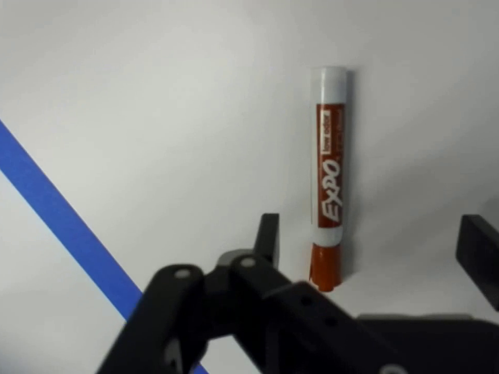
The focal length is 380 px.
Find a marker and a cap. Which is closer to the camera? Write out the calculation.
Marker: at (329, 77), depth ~ 19.2 cm
Cap: at (325, 263), depth ~ 21.3 cm
Compare the depths: 19.2 < 21.3
Answer: marker
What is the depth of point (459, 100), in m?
0.195
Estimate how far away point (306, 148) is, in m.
0.211
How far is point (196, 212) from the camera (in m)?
0.229
